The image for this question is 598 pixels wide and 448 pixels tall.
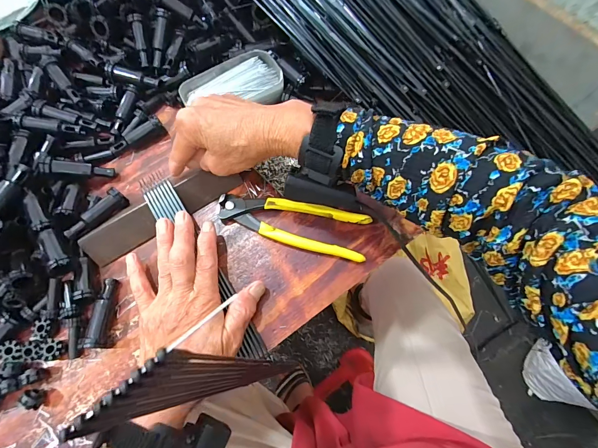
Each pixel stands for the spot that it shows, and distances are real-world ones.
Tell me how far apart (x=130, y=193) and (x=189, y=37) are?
216 mm

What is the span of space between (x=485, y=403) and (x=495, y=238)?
0.358 metres

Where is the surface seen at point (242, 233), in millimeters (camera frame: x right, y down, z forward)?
(-63, 10, 343)

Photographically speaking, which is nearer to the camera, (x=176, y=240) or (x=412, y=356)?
(x=176, y=240)

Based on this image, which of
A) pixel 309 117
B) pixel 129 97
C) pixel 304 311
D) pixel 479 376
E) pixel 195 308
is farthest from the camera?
pixel 479 376

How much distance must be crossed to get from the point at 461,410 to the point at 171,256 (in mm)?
427

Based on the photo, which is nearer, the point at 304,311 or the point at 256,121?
the point at 256,121

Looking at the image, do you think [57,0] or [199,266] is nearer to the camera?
[199,266]

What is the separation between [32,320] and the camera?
29.6 cm

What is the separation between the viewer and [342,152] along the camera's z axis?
245 mm

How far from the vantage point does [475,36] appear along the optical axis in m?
0.340

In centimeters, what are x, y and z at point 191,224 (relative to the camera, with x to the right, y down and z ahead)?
(-10.8, 0.0, 31.0)

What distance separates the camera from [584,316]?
0.161 meters

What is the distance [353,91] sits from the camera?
34.3cm

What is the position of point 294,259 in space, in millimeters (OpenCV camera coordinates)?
(-4, 38, 335)

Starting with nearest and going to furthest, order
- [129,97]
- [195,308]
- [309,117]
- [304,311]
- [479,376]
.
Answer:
[309,117] < [195,308] < [304,311] < [129,97] < [479,376]

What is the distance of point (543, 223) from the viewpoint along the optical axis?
0.192 metres

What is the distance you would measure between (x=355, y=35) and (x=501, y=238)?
0.271m

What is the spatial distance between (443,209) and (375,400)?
36.4cm

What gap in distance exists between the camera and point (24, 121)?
337 millimetres

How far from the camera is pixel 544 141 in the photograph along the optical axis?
329mm

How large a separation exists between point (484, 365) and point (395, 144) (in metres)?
0.416

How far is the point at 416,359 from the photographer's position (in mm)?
464
